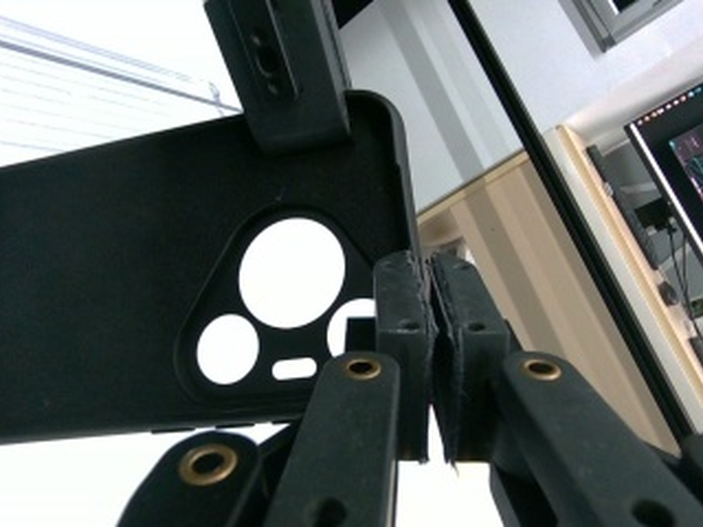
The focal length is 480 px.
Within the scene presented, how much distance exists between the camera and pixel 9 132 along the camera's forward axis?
0.27 m

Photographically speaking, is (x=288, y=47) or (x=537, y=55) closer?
(x=288, y=47)

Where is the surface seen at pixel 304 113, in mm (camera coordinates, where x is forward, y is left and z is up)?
(118, 11, 37)

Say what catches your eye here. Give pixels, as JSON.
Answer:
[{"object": "cut-outs", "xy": [227, 350]}]

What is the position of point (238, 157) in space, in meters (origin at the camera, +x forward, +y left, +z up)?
(0.116, 0.027, 0.026)

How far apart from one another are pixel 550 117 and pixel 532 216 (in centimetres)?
28.4

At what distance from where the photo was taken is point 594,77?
123.5cm

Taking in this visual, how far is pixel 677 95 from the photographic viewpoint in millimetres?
1472

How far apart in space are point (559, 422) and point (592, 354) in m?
1.45

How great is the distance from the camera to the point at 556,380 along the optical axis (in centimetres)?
6.4

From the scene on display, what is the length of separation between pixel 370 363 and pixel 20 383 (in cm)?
8.1

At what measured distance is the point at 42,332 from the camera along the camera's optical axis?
108 millimetres

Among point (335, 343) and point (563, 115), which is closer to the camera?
point (335, 343)

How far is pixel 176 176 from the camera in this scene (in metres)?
0.12

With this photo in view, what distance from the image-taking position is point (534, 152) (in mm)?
1060

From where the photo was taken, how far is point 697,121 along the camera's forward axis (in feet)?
4.70

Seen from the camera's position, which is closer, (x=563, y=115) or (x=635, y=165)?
(x=563, y=115)

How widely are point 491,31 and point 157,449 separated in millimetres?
1470
